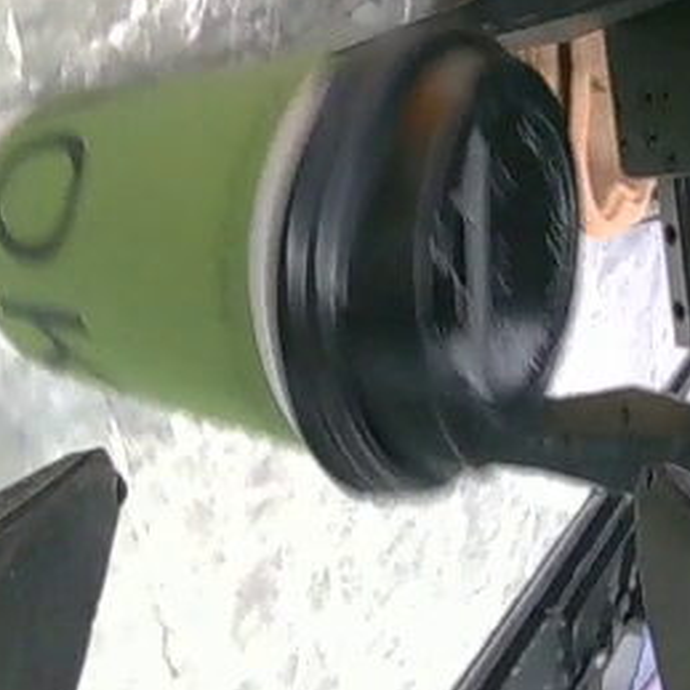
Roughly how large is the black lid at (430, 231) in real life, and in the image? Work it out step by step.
True span ≈ 8.1 cm
Opposite edges: (407, 488), (449, 27)
Span in pixels = √((449 - 407)² + (488 - 27)²) = 463 px
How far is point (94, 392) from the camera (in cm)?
26.9
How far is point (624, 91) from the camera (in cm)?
26.2
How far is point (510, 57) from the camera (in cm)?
19.0
